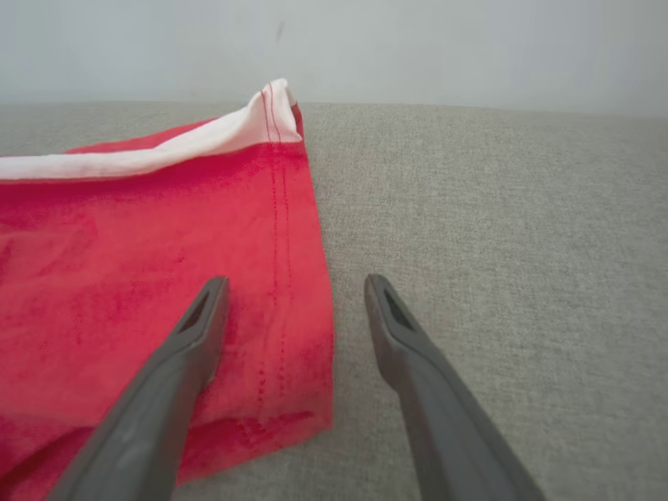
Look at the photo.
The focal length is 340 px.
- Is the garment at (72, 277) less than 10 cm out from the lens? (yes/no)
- no
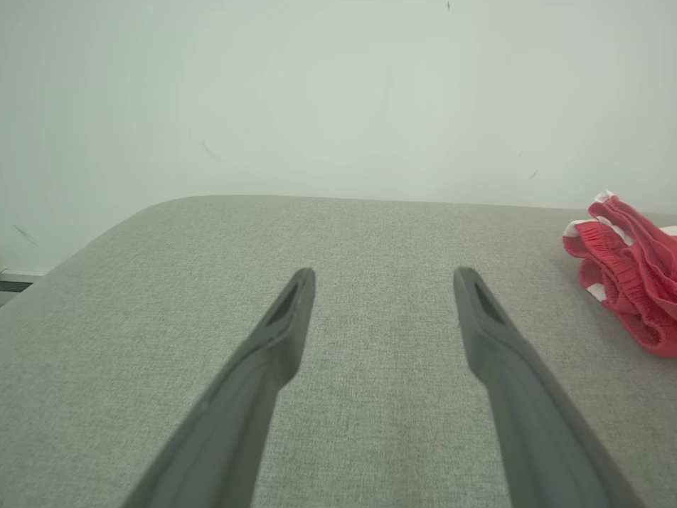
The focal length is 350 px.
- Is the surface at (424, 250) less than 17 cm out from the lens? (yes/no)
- no
